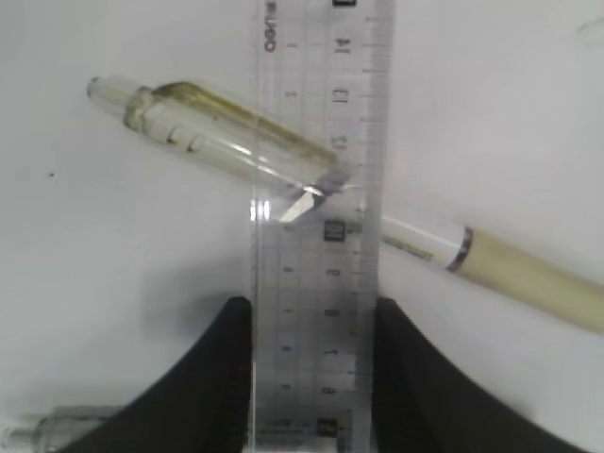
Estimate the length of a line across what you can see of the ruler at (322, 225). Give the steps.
Actual size ≈ 3.1 cm
Opposite edges: (254, 222), (379, 228)
Apparent size = √((379 − 254)² + (228 − 222)²) = 125 px
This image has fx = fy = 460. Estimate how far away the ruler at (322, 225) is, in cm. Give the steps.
Depth = focal length × actual size / apparent size = 460 × 3.1 / 125 = 11.4 cm
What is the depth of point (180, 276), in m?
0.124
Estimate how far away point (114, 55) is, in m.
0.114
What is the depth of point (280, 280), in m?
0.118
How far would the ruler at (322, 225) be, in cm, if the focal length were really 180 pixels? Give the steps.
Depth = focal length × actual size / apparent size = 180 × 3.1 / 125 = 4.5 cm
